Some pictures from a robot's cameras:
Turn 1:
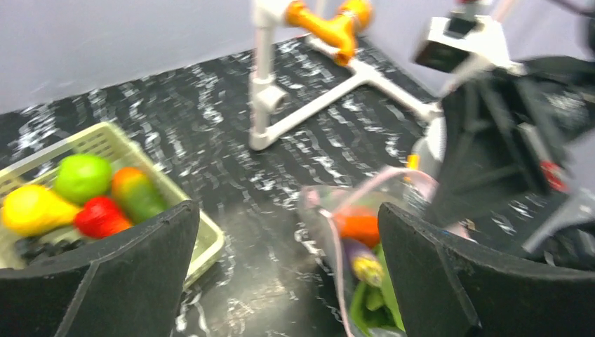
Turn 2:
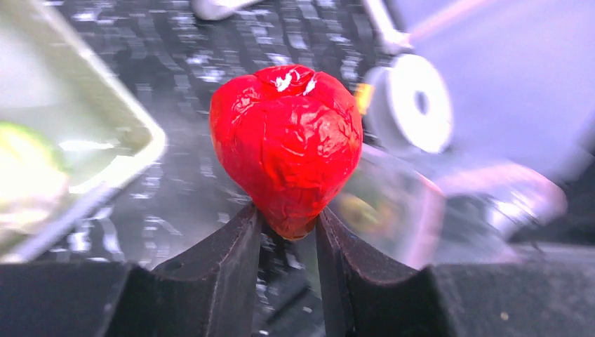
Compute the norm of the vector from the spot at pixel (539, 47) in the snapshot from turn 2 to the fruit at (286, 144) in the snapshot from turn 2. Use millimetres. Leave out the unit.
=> 734
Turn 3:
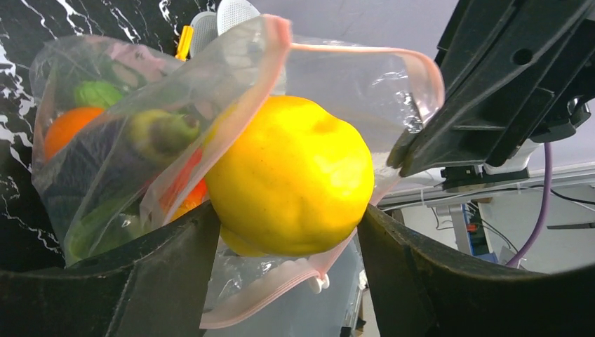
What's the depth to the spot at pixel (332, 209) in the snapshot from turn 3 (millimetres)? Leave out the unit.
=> 112
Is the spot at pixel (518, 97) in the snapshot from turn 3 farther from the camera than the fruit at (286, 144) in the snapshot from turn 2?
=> yep
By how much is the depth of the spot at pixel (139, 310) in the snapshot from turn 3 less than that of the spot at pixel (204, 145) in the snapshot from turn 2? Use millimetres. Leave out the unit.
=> 326
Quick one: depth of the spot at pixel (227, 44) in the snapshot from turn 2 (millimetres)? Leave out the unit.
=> 436
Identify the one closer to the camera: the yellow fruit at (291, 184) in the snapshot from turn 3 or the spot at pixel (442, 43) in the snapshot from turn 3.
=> yellow fruit at (291, 184) in the snapshot from turn 3
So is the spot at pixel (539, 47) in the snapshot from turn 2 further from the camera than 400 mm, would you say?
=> yep
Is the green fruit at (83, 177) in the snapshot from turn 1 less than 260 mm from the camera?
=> nope
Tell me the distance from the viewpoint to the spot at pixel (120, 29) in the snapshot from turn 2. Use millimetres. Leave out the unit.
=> 356
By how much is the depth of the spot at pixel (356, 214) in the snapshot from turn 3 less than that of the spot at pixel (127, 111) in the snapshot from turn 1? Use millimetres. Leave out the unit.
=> 495
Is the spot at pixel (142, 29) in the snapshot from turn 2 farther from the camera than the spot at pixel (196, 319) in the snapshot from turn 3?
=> yep
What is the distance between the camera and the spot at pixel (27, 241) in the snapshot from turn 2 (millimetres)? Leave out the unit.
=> 223
